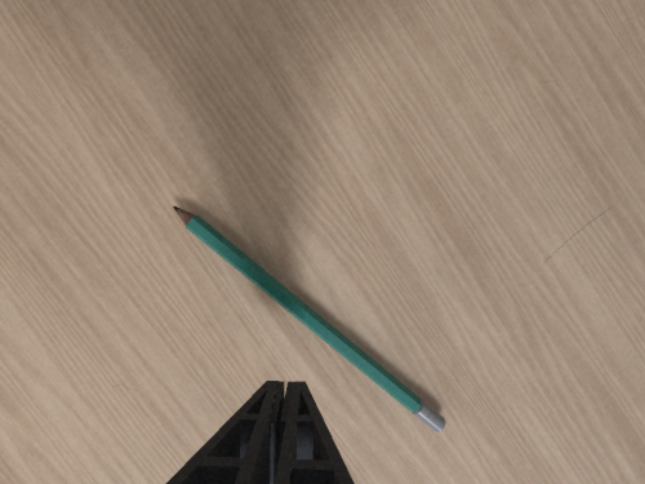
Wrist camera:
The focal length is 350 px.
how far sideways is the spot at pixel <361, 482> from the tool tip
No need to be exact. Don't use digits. three centimetres right
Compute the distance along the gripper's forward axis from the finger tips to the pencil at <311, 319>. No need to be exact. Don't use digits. three centimetres
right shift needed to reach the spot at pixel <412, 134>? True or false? true
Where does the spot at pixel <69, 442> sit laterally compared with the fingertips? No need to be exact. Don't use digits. nine centimetres left
